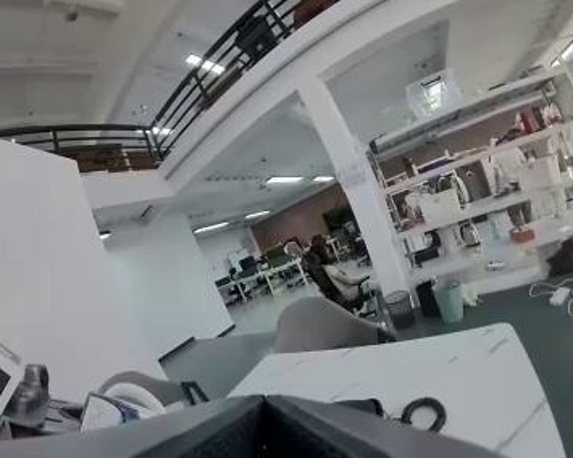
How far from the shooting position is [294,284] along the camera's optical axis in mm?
5989

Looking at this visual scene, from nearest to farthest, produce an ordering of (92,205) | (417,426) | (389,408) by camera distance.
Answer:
(417,426)
(389,408)
(92,205)

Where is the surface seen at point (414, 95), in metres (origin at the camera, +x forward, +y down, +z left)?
(1.983, -1.201, -1.116)

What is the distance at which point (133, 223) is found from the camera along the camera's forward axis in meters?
4.056

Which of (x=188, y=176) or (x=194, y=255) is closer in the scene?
(x=188, y=176)

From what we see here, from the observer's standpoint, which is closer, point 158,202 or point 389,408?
point 389,408

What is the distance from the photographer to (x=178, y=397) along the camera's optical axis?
981 mm

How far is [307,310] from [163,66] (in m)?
6.137

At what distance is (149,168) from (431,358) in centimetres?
434.3

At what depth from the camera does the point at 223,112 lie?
8.538ft

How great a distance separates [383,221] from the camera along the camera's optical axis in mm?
2089

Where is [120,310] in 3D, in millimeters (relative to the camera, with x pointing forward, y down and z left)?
(1092, 413, 904)

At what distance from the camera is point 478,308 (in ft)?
5.297

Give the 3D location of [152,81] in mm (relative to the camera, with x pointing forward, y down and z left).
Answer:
(4842, -3488, 2917)

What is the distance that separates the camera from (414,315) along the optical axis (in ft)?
6.299

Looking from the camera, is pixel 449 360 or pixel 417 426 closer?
pixel 417 426

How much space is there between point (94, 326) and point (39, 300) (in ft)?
0.981

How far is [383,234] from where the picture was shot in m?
2.100

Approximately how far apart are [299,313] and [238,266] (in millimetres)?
4681

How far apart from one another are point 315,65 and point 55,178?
7.315 ft

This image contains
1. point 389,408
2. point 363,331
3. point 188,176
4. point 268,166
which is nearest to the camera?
point 389,408

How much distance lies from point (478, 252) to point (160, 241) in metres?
4.808

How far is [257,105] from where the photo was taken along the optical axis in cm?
249.3
